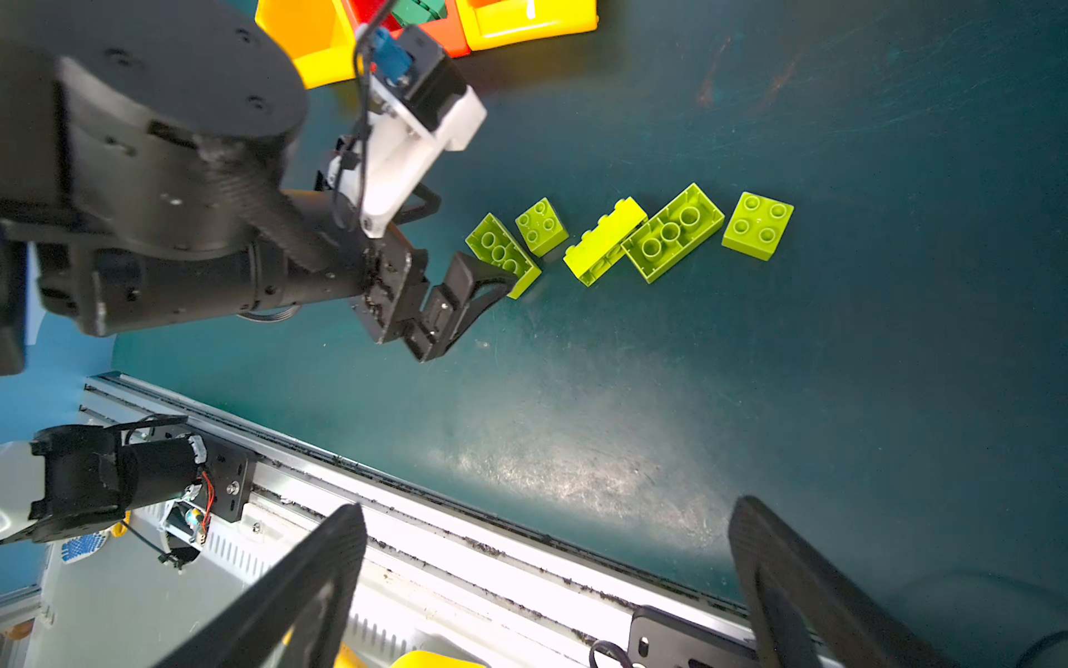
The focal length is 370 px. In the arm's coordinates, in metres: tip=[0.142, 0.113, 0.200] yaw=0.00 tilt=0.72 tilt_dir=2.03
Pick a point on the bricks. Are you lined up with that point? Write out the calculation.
Bricks: at (675, 231)
Spot straight below the gripper: (636, 445)
Offset right in the image ≈ 0.035 m
Offset up in the image ≈ 0.142 m
Image right, in the arm's axes = (cos(yaw), sin(yaw)) = (cos(0.00), sin(0.00)) = (1.000, 0.000)
Image up, in the arm's axes = (-sin(yaw), cos(yaw)) = (0.000, 1.000)
Move = offset right × image right + offset up × image up = 0.035 × (1.000, 0.000) + 0.142 × (0.000, 1.000) = (0.035, 0.142) m
Goal = tip + move = (0.142, 0.113) + (0.035, 0.142) = (0.177, 0.255) m
Length of the move = √(0.035² + 0.142²) = 0.146 m
Lined up (within 0.02 m)? 0.146 ≥ 0.02, so no
